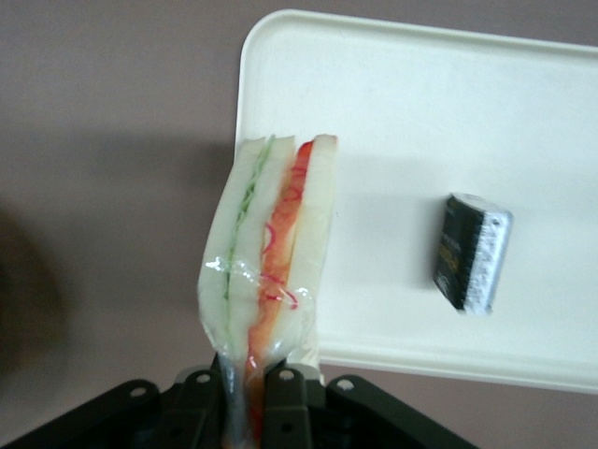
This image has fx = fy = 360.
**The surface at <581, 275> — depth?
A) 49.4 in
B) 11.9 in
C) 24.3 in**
B)

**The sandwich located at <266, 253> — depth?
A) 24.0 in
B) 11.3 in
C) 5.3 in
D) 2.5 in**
C)

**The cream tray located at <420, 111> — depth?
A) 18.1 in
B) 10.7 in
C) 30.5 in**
B)

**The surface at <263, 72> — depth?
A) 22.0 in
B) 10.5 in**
B)

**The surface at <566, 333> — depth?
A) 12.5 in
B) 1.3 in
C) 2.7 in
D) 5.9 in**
A)

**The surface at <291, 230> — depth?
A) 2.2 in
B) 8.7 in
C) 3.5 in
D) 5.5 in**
D)

